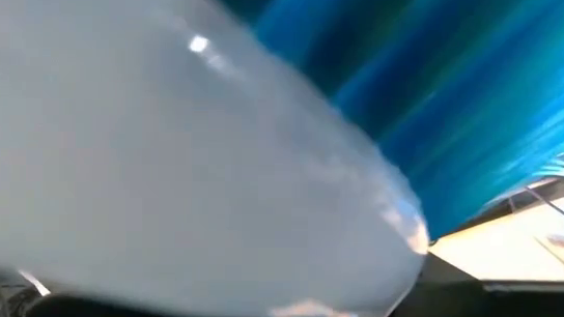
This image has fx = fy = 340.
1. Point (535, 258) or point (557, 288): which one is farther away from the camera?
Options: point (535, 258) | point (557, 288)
point (535, 258)
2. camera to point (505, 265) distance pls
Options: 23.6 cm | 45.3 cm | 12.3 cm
45.3 cm
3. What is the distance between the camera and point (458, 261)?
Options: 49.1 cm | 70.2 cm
49.1 cm
